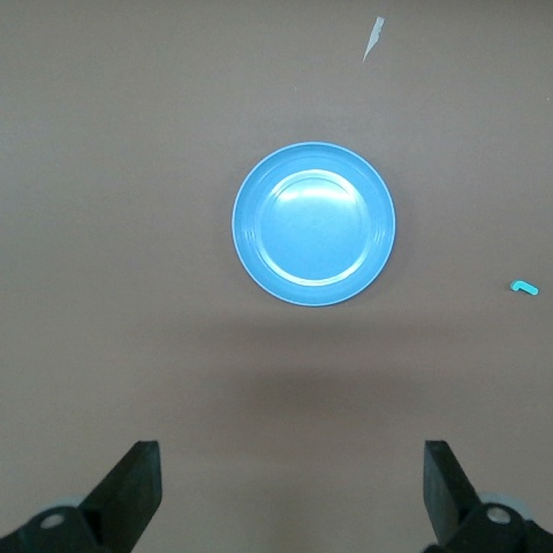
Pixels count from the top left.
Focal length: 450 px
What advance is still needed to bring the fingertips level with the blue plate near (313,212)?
around 40.5 centimeters

